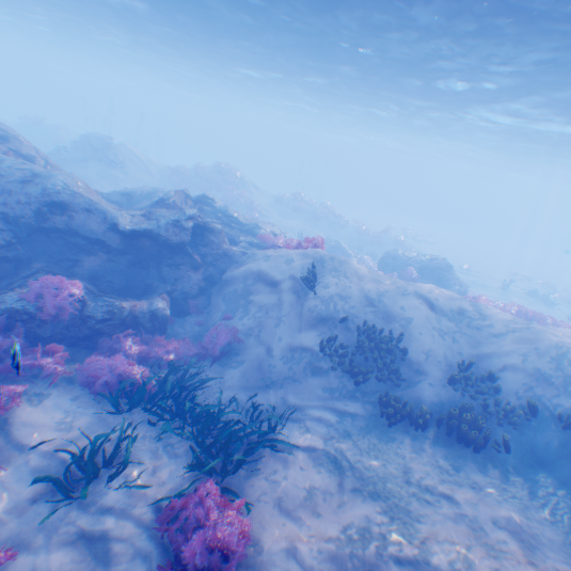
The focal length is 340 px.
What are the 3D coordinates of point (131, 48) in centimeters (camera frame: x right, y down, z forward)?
(-1487, -2307, 3350)

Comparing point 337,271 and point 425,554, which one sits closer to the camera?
point 425,554

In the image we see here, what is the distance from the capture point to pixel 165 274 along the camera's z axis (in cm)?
1186

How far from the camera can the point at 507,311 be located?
17.1 meters

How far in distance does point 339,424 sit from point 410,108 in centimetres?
2920

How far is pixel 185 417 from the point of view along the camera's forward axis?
804cm

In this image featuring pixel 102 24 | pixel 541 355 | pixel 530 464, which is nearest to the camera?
pixel 530 464

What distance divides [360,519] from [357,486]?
79 cm

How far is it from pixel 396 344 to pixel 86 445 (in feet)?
27.5

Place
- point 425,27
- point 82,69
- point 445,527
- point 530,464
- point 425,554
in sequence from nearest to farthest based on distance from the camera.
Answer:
1. point 425,554
2. point 445,527
3. point 530,464
4. point 425,27
5. point 82,69

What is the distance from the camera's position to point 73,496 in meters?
6.26

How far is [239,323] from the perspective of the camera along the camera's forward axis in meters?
11.7

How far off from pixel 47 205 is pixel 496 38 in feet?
57.6

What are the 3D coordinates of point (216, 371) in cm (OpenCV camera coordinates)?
(-207, 260, 1053)

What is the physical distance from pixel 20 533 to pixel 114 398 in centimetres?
264

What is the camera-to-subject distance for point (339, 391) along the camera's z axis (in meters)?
10.2

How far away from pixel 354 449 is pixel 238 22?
865 inches

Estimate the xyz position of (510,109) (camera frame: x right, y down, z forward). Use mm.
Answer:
(15226, -11893, 21916)

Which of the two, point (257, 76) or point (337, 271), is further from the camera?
point (257, 76)

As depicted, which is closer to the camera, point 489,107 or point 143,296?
point 143,296

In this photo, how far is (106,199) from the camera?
1580 cm

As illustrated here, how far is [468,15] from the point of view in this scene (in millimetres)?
11992

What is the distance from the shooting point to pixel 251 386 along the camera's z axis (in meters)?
10.3
